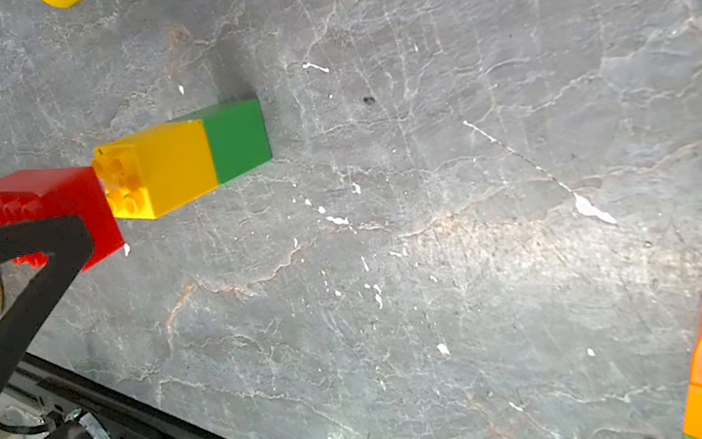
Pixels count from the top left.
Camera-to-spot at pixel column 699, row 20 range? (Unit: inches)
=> 6.8 inches
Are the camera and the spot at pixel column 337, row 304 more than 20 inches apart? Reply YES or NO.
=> NO
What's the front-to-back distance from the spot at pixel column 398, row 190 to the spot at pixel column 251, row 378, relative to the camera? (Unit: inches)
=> 5.0 inches
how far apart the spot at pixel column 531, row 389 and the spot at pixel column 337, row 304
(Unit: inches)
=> 4.2 inches
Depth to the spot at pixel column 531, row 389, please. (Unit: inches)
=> 10.4 inches
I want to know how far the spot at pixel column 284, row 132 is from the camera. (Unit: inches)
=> 11.5 inches
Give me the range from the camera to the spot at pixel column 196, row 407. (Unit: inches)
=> 17.5 inches
